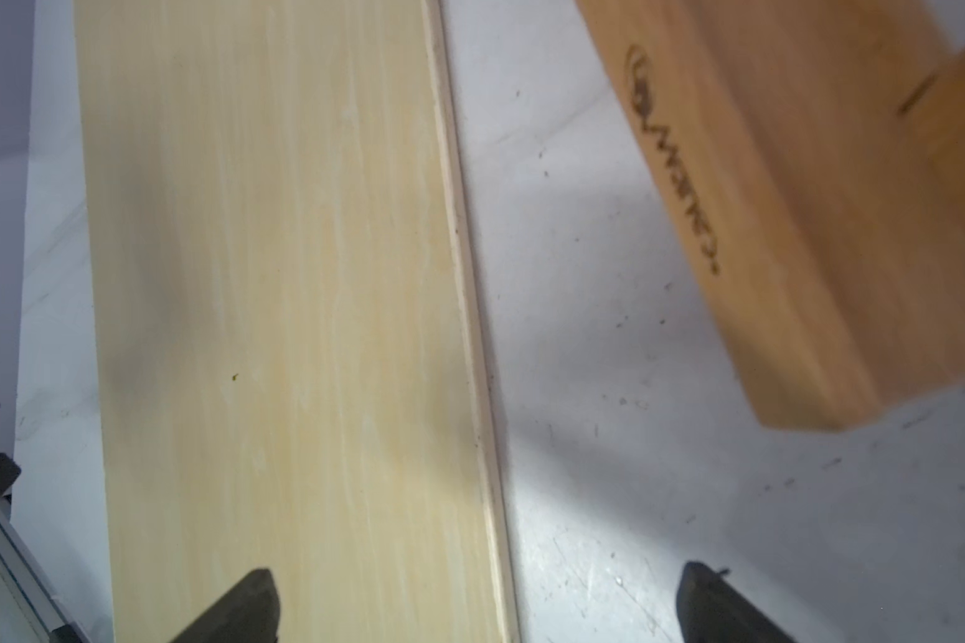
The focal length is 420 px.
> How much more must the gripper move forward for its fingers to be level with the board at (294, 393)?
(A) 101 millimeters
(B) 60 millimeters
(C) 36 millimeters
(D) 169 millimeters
(A)
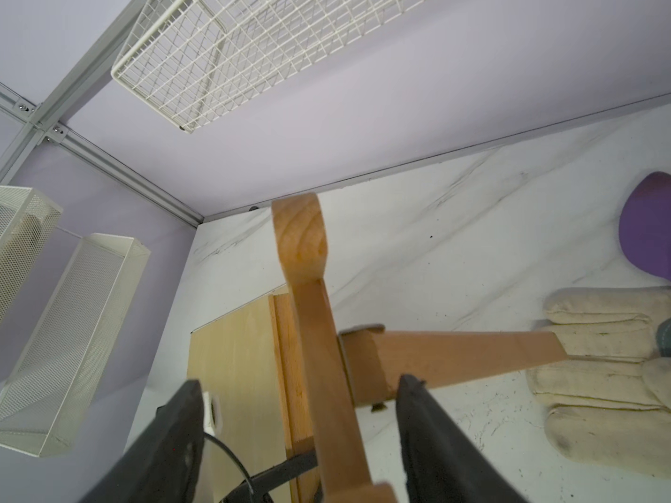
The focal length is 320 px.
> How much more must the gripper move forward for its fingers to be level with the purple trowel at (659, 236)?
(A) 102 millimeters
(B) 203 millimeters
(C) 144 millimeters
(B)
